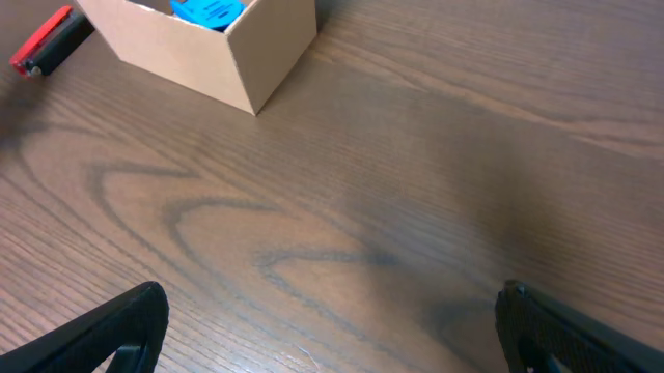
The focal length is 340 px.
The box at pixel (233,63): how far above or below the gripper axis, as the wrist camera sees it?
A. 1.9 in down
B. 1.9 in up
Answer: B
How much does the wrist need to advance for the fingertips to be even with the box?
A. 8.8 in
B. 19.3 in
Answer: A
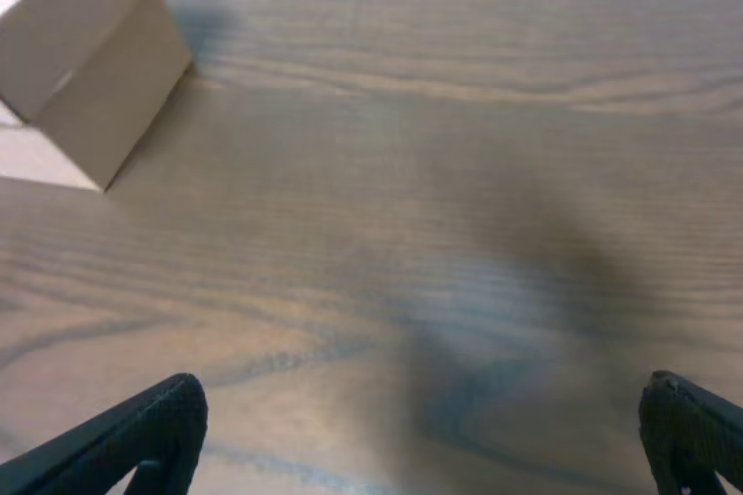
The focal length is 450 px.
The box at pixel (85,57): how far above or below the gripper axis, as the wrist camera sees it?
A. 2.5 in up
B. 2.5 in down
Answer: A
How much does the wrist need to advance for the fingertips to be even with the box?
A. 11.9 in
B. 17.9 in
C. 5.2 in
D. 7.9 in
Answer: D
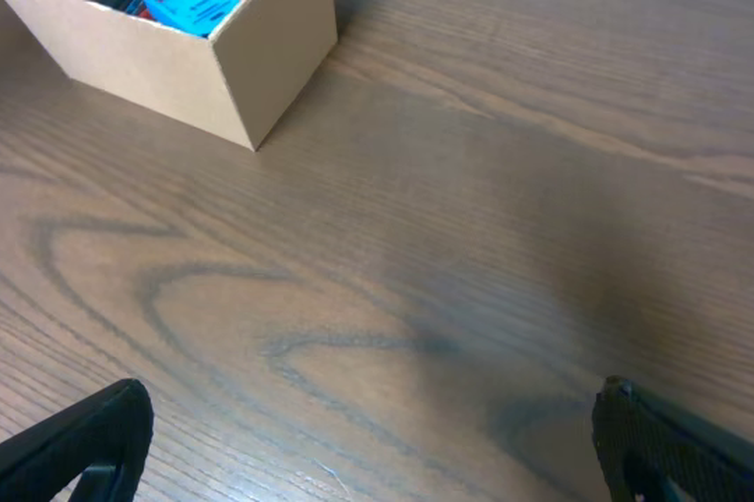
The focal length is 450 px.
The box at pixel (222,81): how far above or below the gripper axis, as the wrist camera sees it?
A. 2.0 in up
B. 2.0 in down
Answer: A
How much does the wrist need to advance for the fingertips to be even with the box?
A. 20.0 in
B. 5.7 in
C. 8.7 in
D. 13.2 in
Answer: C
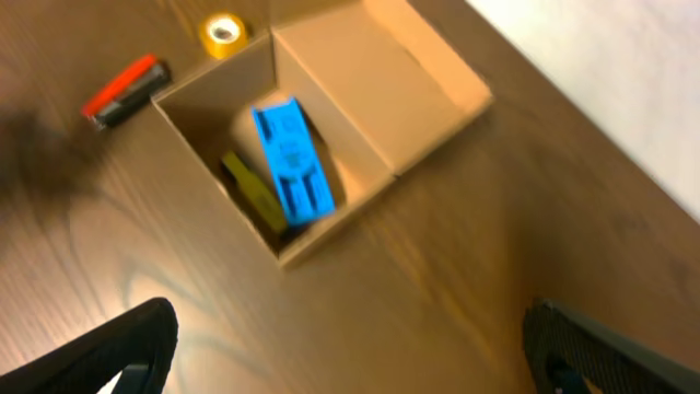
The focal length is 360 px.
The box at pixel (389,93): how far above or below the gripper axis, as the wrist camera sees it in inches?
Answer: 0.6 in up
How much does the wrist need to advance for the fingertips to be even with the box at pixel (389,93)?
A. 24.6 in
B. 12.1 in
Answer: B
